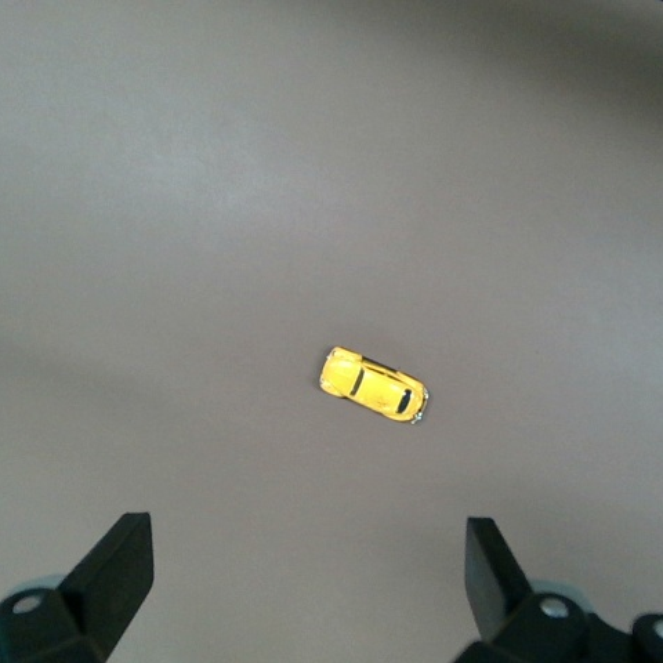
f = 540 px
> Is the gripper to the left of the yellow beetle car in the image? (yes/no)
yes
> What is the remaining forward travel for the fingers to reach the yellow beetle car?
roughly 14.2 inches
